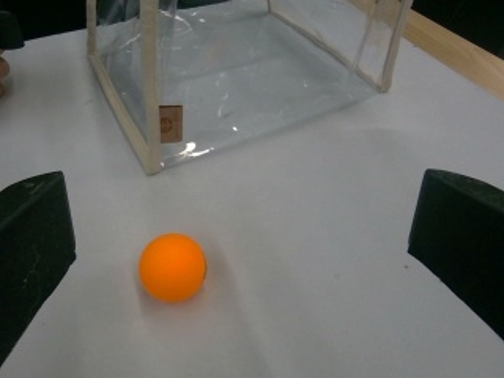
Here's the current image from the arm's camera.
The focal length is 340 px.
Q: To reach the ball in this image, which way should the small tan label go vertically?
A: down
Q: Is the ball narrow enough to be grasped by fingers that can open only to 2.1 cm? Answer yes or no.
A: no
